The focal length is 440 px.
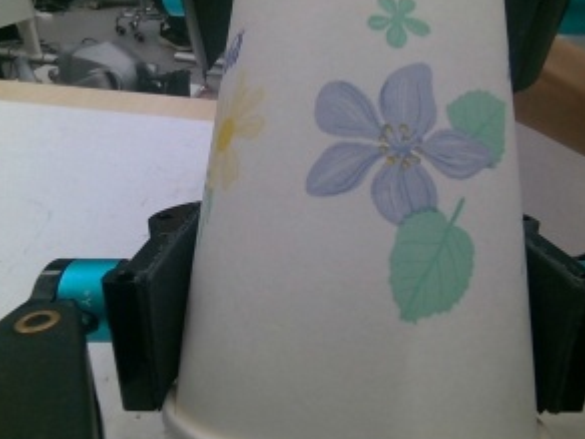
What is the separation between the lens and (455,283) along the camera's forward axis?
2.59 inches

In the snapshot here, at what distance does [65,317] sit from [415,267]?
0.06 m

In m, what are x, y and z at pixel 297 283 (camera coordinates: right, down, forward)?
(0.001, 0.010, 0.066)

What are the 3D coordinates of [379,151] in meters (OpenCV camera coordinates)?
(0.014, -0.011, 0.068)

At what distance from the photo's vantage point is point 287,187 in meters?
0.07

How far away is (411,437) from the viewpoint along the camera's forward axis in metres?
0.06

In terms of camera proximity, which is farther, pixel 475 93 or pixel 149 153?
pixel 149 153

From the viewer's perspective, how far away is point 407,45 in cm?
7.0

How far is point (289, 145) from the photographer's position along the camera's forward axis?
0.07 meters

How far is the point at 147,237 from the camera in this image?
34.1 centimetres

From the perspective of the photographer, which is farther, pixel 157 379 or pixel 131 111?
pixel 131 111

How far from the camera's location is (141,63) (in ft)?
6.60

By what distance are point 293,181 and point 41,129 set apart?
0.49 metres

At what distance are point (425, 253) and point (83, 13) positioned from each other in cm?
393.3

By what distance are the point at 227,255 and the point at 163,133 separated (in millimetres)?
447

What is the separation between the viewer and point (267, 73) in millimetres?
73

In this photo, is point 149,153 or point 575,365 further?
point 149,153

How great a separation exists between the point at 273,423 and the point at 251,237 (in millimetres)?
28

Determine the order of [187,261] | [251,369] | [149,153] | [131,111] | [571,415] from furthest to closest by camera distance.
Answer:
[131,111] > [149,153] > [571,415] > [187,261] > [251,369]

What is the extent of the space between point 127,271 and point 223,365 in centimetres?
2.4

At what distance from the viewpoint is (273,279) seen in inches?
2.66

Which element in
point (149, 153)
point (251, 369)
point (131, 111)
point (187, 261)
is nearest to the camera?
point (251, 369)

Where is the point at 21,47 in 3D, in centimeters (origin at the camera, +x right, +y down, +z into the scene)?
(-148.5, -94.2, 240.1)
